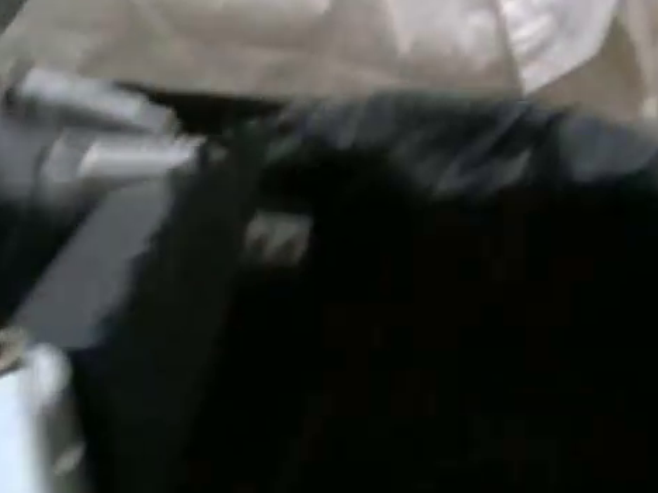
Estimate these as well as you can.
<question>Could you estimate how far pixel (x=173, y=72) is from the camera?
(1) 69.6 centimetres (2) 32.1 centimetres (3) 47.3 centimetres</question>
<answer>1</answer>
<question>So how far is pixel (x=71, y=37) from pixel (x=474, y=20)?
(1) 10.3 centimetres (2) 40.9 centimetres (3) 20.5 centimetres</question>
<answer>2</answer>
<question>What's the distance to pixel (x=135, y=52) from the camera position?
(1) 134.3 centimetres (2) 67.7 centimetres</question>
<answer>2</answer>
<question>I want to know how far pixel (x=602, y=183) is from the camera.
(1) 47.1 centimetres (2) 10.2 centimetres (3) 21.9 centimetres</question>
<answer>3</answer>
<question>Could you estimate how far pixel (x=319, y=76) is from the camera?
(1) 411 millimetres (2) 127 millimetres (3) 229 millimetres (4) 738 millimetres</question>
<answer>4</answer>
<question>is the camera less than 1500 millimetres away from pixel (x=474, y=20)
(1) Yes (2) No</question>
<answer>1</answer>
